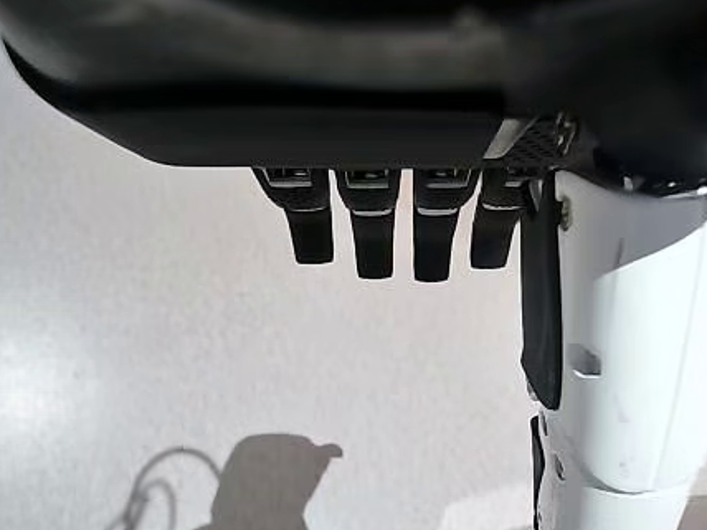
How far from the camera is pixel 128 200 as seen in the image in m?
0.759

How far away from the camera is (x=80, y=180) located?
766 mm

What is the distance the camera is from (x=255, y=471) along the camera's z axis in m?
0.579

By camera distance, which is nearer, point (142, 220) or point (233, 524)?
point (233, 524)

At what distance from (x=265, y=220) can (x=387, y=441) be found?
353 millimetres

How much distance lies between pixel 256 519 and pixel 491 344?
367 millimetres

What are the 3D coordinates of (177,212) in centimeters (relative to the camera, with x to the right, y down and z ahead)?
(-23.3, -6.9, 76.3)

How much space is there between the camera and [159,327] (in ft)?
2.170

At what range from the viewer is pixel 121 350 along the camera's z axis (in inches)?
25.11

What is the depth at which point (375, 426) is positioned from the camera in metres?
0.627

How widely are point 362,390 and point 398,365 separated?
6.0 centimetres

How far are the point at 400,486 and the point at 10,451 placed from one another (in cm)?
39.7

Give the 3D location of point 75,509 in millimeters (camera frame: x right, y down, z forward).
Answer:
(-268, 238, 536)

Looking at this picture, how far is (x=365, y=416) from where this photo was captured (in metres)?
0.632

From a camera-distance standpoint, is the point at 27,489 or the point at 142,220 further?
the point at 142,220

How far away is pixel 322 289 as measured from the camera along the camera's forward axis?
729 millimetres

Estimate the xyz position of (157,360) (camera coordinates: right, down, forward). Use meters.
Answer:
(-0.221, 0.111, 0.637)

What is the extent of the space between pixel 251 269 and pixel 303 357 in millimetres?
143

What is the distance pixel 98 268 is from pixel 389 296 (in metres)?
0.362

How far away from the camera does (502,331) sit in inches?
28.77
